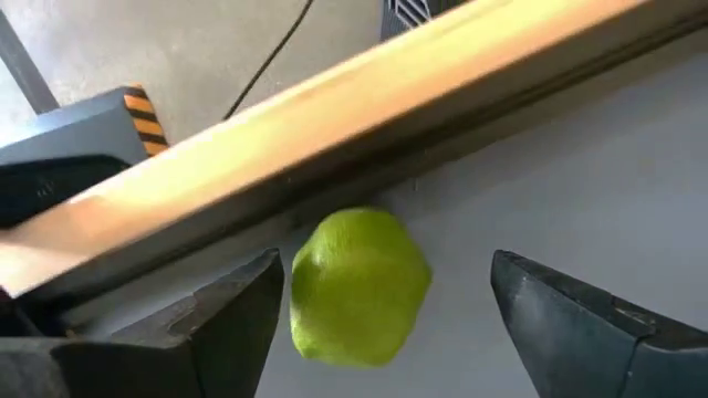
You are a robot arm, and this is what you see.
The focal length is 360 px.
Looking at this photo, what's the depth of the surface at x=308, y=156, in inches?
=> 4.6 in
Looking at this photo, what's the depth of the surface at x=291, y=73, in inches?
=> 5.2 in
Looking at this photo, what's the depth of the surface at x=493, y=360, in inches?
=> 6.0 in
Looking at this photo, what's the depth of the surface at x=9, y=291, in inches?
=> 5.2 in
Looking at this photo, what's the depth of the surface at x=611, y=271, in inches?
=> 5.5 in
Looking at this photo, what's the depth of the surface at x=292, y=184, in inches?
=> 4.9 in
